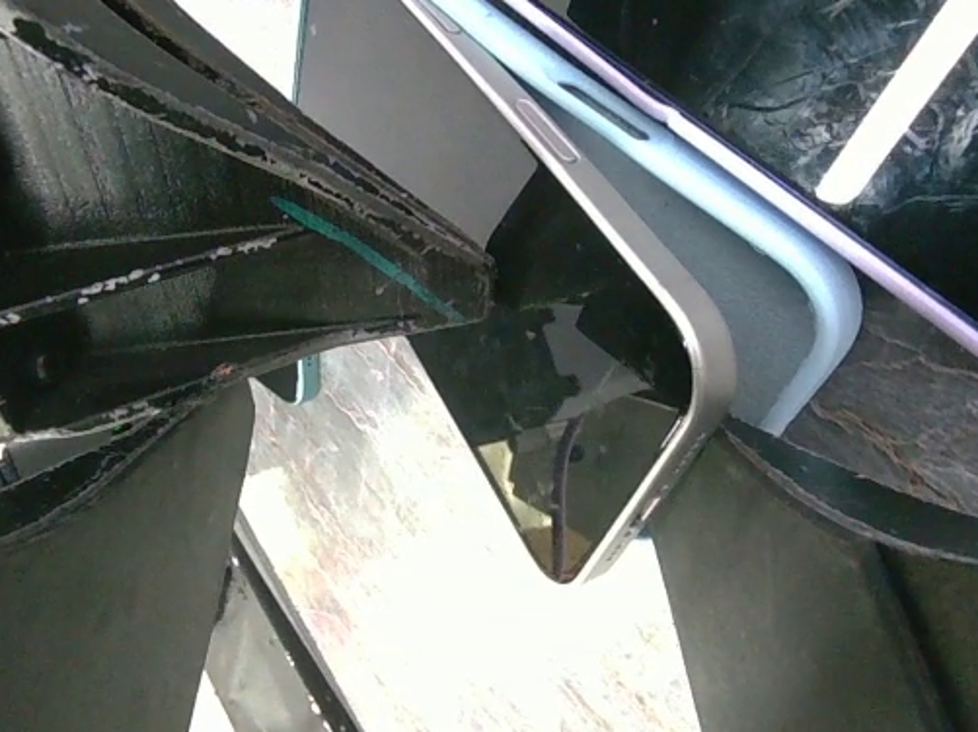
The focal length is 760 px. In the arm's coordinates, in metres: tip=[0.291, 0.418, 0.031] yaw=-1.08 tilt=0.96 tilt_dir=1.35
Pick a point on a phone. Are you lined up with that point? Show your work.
Phone: pixel (602, 339)
Where the gripper would land, going straight down: (473, 376)
Gap right in the image ≈ 0.039 m
Gap up in the image ≈ 0.021 m
Image right, in the arm's axes = (cos(yaw), sin(yaw)) = (cos(-1.08), sin(-1.08)) = (0.471, -0.882)
Image up, in the arm's axes = (-sin(yaw), cos(yaw)) = (0.882, 0.471)
Move = gap right × image right + gap up × image up = 0.039 × (0.471, -0.882) + 0.021 × (0.882, 0.471) = (0.037, -0.025) m
Target = tip + move = (0.291, 0.418) + (0.037, -0.025) = (0.328, 0.393) m
Distance to move = √(0.037² + (-0.025)²) = 0.045 m
Lined up (within 0.02 m)? 0.045 ≥ 0.02, so no
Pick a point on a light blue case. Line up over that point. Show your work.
Light blue case: pixel (823, 275)
Where the gripper would land, going straight down: (473, 376)
Gap right in the image ≈ 0.063 m
Gap up in the image ≈ 0.033 m
Image right, in the arm's axes = (cos(yaw), sin(yaw)) = (cos(-1.08), sin(-1.08)) = (0.471, -0.882)
Image up, in the arm's axes = (-sin(yaw), cos(yaw)) = (0.882, 0.471)
Move = gap right × image right + gap up × image up = 0.063 × (0.471, -0.882) + 0.033 × (0.882, 0.471) = (0.059, -0.040) m
Target = tip + move = (0.291, 0.418) + (0.059, -0.040) = (0.350, 0.378) m
Distance to move = √(0.059² + (-0.040)²) = 0.071 m
Already lined up (within 0.02 m)? 0.071 ≥ 0.02, so no
